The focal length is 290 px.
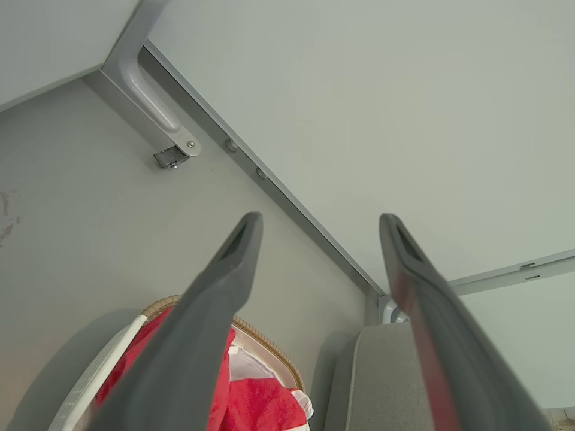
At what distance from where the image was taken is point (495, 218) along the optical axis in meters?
0.626

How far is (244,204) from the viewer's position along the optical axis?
2.356ft

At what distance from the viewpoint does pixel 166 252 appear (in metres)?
0.538

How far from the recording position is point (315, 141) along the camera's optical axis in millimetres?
621

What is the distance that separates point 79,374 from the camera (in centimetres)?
39.7

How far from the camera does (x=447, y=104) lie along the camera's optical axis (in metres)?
0.494

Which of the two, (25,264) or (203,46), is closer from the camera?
(25,264)

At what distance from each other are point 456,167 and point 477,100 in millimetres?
143

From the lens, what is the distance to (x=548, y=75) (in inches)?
16.36

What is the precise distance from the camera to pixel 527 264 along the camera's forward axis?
2.291 feet

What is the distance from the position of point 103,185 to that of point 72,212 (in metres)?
0.068

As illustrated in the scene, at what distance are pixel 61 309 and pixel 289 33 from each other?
54.1 centimetres

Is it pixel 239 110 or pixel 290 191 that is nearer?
pixel 239 110

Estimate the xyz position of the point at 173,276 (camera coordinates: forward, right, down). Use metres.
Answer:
(0.533, -0.197, 0.107)

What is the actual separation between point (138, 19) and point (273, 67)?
0.734 ft

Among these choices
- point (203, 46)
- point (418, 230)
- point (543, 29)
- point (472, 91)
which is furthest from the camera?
point (418, 230)

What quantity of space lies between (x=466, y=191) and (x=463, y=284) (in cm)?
33.9

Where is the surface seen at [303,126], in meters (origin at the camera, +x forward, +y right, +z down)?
(0.602, 0.036, -0.187)

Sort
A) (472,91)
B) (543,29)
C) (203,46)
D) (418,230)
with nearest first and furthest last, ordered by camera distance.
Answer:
(543,29)
(472,91)
(203,46)
(418,230)

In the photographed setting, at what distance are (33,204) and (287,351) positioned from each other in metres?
0.527

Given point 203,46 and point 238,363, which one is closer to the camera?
point 238,363

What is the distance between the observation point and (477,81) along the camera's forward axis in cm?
45.5

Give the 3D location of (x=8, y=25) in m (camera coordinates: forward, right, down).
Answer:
(0.263, -0.254, -0.173)
